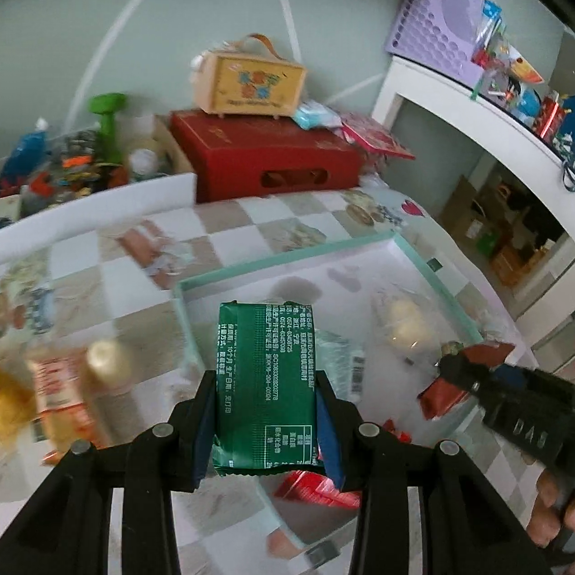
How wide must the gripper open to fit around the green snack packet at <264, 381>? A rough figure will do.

approximately 39 mm

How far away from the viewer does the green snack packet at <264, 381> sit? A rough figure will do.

approximately 107 mm

